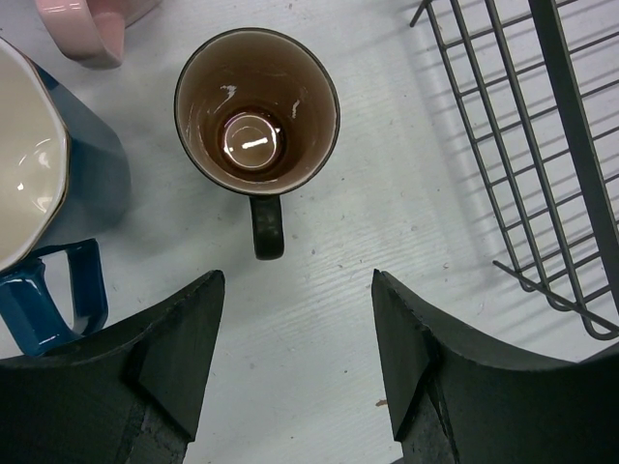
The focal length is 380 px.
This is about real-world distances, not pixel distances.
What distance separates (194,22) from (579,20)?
0.878 ft

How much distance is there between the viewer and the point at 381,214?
9.78 inches

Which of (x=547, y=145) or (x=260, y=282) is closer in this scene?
(x=260, y=282)

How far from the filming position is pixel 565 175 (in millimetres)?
274

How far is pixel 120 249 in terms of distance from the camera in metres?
0.219

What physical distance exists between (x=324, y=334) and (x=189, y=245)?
0.103m

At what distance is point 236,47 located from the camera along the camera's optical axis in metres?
0.156

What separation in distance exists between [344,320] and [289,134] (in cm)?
12.3

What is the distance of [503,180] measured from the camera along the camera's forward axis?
263 mm

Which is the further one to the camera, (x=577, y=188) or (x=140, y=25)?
(x=577, y=188)

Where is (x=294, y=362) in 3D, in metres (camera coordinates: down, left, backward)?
(0.082, 0.014, -0.243)

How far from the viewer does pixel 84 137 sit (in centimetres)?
12.8

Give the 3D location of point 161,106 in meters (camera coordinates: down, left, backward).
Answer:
(-0.075, 0.090, -0.219)

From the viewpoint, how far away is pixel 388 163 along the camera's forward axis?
247mm

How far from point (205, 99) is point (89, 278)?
99mm

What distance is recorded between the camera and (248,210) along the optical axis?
9.13 inches

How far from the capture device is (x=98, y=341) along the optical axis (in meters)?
0.082

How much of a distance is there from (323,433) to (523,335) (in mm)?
161

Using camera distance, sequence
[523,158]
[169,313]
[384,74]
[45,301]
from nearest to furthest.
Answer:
1. [169,313]
2. [45,301]
3. [384,74]
4. [523,158]

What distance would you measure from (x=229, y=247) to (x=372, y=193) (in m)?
0.098

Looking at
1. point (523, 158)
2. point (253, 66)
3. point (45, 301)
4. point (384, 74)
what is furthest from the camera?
point (523, 158)

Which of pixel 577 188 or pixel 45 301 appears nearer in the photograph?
pixel 45 301

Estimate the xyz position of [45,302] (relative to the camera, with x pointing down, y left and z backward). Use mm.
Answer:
(22, 90, -124)
